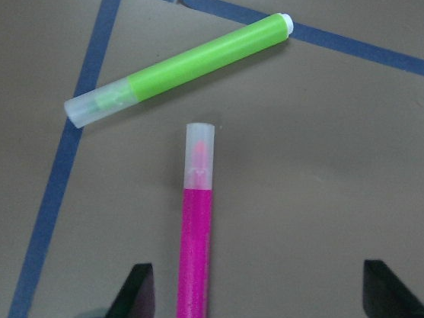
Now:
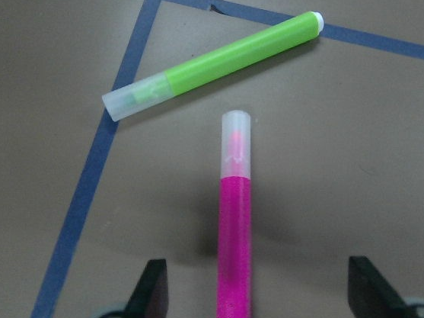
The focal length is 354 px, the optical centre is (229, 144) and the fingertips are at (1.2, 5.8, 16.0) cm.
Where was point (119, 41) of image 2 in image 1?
[79, 37]
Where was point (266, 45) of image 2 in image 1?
[233, 51]
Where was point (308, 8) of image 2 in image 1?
[279, 4]
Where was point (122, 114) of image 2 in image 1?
[85, 120]
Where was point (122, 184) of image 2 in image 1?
[89, 189]
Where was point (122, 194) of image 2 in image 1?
[89, 200]
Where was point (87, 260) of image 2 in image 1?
[59, 261]
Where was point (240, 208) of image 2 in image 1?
[201, 219]
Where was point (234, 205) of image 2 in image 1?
[195, 216]
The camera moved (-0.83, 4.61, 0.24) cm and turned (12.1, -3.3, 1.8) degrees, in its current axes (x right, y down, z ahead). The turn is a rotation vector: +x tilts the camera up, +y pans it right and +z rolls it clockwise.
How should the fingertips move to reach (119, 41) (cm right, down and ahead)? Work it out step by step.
In image 1: (79, 37)
Lens distortion: small
Corrected for the turn = (79, 37) rotated by (-12.1, 3.3, -1.8) degrees = (106, 120)
Parallax in y = 120 - 41 = 79 px
Pixels from centre = 120 - 144 = -24 px
Depth = (focal length * move down - pixels from centre * move ahead) / parallax = (354 * 4.61 - (-24) * 0.24) / 79 = (1631.94 - (-5.76)) / 79 = 1637.7 / 79 = 20.7 cm
Right of the camera = (x - centre x) * depth / focal length = (119 - 229) * 20.7 / 354 = -6.4 cm
Down from the camera = (y - centre y) * depth / focal length = (41 - 144) * 20.7 / 354 = -6.0 cm
From the fingertips = (right, down, depth) - fingertips = (-6.4, -6.0, 20.7) - (1.2, 5.8, 16.0) = (-7.6, -11.8, 4.7) cm
Between the fingers? no
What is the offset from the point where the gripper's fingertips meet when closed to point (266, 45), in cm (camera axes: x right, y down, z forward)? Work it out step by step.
In image 1: (233, 51)
Lens distortion: small
Corrected for the turn = (233, 51) rotated by (-12.1, 3.3, -1.8) degrees = (251, 127)
Parallax in y = 127 - 45 = 82 px
Pixels from centre = 127 - 144 = -17 px
Depth = (focal length * move down - pixels from centre * move ahead) / parallax = (354 * 4.61 - (-17) * 0.24) / 82 = (1631.94 - (-4.08)) / 82 = 1636.02 / 82 = 20.0 cm
Right of the camera = (x - centre x) * depth / focal length = (266 - 229) * 20.0 / 354 = 2.1 cm
Down from the camera = (y - centre y) * depth / focal length = (45 - 144) * 20.0 / 354 = -5.6 cm
From the fingertips = (right, down, depth) - fingertips = (2.1, -5.6, 20.0) - (1.2, 5.8, 16.0) = (0.9, -11.4, 4.0) cm
Between the fingers? no
